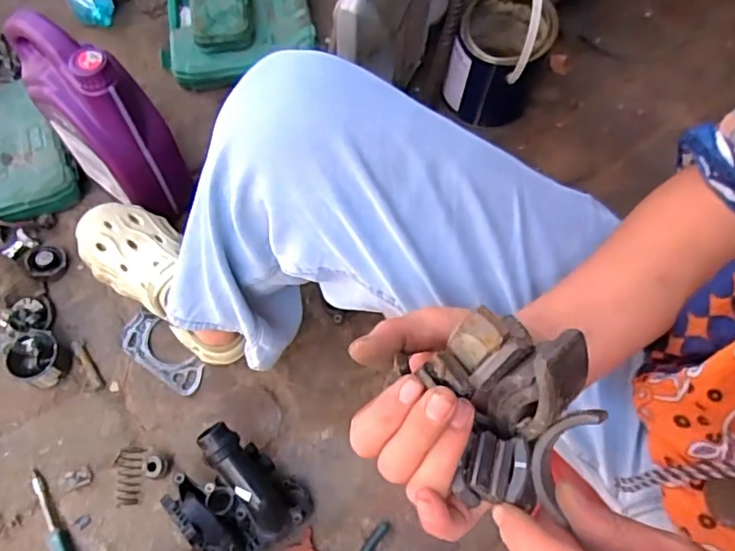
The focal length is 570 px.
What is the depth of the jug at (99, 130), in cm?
76.0
